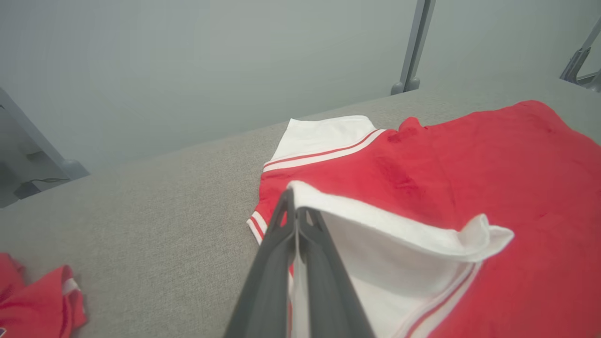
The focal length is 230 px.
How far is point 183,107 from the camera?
547 mm

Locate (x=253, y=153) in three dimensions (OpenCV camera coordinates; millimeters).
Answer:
(-61, -34, 300)

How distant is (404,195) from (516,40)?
1013 mm

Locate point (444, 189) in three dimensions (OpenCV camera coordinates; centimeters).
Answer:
(13.2, 0.9, 20.9)

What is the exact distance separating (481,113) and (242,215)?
0.34m

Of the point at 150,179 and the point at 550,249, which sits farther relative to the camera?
the point at 150,179

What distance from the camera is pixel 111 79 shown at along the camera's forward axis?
1.505 ft

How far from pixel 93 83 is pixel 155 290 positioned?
19.91 inches

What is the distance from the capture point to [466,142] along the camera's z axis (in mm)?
270

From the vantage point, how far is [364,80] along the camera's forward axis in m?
0.67

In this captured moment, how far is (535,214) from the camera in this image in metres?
0.20

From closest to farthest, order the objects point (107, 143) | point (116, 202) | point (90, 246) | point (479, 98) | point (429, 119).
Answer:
point (90, 246) → point (116, 202) → point (429, 119) → point (479, 98) → point (107, 143)

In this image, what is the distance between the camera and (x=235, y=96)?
1.883 ft

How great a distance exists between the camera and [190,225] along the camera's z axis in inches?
8.64

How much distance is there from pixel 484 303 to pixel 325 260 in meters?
0.16

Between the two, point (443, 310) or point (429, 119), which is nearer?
point (443, 310)

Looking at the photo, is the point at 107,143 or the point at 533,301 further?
the point at 107,143

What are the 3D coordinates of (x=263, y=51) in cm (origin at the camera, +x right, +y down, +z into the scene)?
(-8.6, -29.7, 53.1)

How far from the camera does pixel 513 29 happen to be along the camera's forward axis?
2.408ft

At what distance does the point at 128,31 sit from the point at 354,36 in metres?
0.50

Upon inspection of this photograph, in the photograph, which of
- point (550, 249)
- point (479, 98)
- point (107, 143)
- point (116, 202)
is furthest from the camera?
point (107, 143)

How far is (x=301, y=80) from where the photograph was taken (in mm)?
606

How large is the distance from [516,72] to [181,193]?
67.0cm
